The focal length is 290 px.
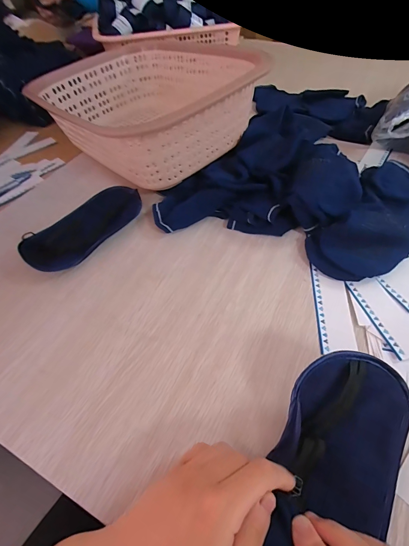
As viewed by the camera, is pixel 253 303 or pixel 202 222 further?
pixel 202 222

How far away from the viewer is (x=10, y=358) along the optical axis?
31.2 centimetres

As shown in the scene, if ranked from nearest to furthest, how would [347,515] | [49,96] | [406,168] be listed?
1. [347,515]
2. [406,168]
3. [49,96]

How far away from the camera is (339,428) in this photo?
0.218 meters

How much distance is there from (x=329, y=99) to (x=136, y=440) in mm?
724

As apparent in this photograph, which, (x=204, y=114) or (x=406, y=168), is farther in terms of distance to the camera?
(x=406, y=168)

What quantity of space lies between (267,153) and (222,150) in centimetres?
7.3

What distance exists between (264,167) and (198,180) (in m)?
0.093

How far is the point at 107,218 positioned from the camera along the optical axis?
16.84 inches

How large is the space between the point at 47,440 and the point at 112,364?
0.268ft

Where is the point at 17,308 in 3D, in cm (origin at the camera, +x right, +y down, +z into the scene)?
(-22.9, 4.3, 35.3)

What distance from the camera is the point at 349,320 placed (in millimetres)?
299

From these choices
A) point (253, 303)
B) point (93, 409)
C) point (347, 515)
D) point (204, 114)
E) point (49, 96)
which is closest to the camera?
point (347, 515)

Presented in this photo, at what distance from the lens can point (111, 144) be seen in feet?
1.195

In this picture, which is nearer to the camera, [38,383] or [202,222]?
[38,383]

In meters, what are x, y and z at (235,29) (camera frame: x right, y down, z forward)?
(0.085, -0.679, 0.805)

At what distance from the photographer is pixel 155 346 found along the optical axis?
0.991 ft

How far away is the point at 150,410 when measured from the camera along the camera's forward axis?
26.3cm

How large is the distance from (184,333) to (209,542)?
174 millimetres

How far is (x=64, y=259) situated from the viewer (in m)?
0.391

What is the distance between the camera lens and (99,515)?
21.8cm

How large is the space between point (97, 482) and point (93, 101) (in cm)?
67.5

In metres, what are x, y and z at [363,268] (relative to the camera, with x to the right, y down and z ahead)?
(0.175, -0.005, 0.318)
